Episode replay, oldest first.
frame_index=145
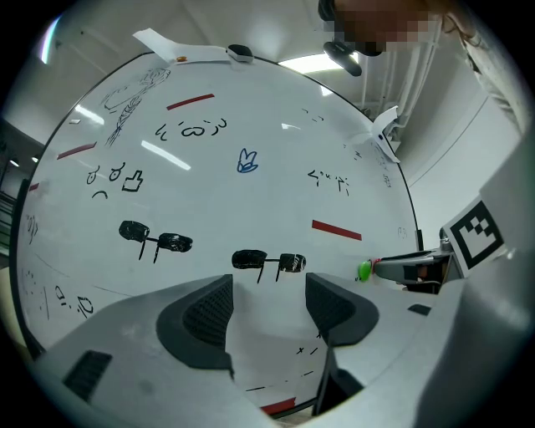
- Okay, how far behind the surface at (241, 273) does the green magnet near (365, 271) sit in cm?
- 4.4 centimeters.
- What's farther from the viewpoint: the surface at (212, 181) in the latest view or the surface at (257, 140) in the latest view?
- The surface at (257, 140) in the latest view.
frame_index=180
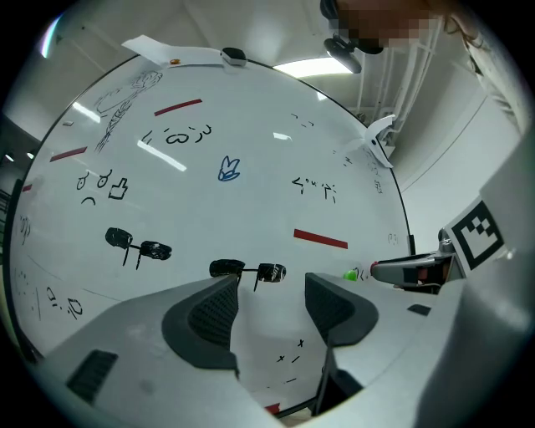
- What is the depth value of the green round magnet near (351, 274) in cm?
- 16.0 centimeters.
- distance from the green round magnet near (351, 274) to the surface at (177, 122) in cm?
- 33.6 centimeters.
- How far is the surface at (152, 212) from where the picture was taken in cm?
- 9.9 centimeters.
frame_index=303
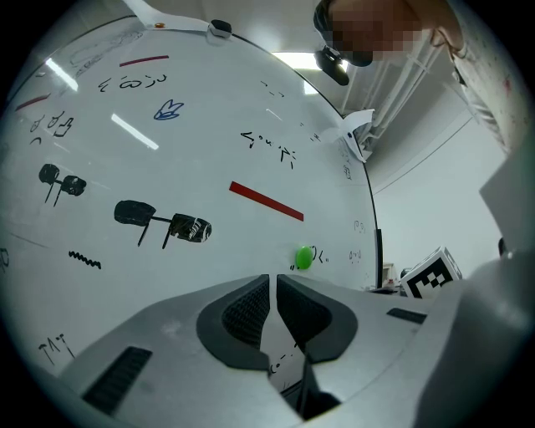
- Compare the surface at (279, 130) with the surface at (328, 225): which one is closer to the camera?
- The surface at (279, 130).
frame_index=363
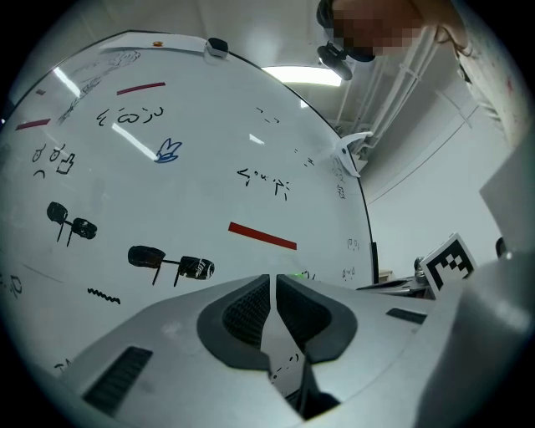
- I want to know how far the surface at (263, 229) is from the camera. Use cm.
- 15.9 centimeters.
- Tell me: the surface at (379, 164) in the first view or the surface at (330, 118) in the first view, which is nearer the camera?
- The surface at (330, 118) in the first view.
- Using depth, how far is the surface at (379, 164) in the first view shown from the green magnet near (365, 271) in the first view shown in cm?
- 33.8 centimeters.
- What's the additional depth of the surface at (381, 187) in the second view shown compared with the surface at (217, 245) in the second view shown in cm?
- 20.4 centimeters.
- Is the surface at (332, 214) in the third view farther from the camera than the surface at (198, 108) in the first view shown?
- Yes.
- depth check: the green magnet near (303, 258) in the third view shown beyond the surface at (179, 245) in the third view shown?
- Yes.
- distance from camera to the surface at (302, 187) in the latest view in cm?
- 23.2 centimeters.
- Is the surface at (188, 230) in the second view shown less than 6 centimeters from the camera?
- No.
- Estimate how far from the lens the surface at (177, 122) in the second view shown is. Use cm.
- 13.0 centimeters.
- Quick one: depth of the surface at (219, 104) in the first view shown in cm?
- 15.4 centimeters.
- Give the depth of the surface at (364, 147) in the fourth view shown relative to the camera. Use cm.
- 202.9 centimeters.
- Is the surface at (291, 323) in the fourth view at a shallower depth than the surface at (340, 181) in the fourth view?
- Yes.
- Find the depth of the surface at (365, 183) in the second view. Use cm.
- 27.0 centimeters.
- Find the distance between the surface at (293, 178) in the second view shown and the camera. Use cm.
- 17.6 centimeters.
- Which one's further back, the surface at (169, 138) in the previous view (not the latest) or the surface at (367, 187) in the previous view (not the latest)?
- The surface at (367, 187) in the previous view (not the latest).
